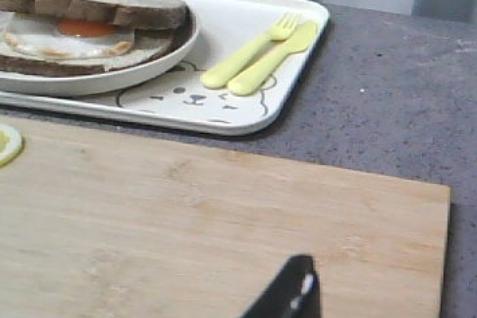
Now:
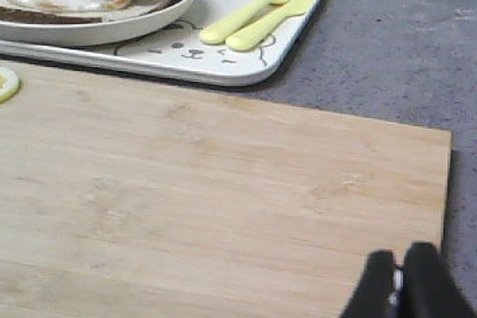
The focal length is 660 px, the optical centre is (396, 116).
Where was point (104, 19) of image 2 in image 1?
[105, 67]
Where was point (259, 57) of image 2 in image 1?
[261, 101]
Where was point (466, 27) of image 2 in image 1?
[467, 61]
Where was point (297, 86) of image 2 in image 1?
[298, 133]
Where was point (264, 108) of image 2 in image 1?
[264, 163]
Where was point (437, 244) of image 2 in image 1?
[435, 316]
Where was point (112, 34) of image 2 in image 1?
[113, 82]
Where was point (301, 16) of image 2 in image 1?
[302, 54]
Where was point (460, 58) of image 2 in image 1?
[460, 96]
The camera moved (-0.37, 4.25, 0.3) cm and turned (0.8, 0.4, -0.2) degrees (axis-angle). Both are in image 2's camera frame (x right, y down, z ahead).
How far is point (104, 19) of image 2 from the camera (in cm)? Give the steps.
Same point in image 1: (105, 67)
Lens distortion: small
With the camera's turn undone = (105, 67) rotated by (-0.8, -0.4, 0.2) degrees = (100, 75)
Disparity in y = 75 − 19 = 56 px
Pixels from centre = 75 − 116 = -41 px
Depth = (focal length × move down − pixels from centre × move ahead) ÷ disparity = (660 × 4.25 − (-41) × 0.3) ÷ 56 = (2805 − (-12.3)) ÷ 56 = 2817.3 ÷ 56 = 50.3 cm
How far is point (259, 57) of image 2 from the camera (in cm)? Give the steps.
Same point in image 1: (261, 101)
Lens distortion: small
With the camera's turn undone = (261, 101) rotated by (-0.8, -0.4, 0.2) degrees = (256, 110)
Disparity in y = 110 − 57 = 53 px
Pixels from centre = 110 − 116 = -6 px
Depth = (focal length × move down − pixels from centre × move ahead) ÷ disparity = (660 × 4.25 − (-6) × 0.3) ÷ 53 = (2805 − (-1.8)) ÷ 53 = 2806.8 ÷ 53 = 53.0 cm
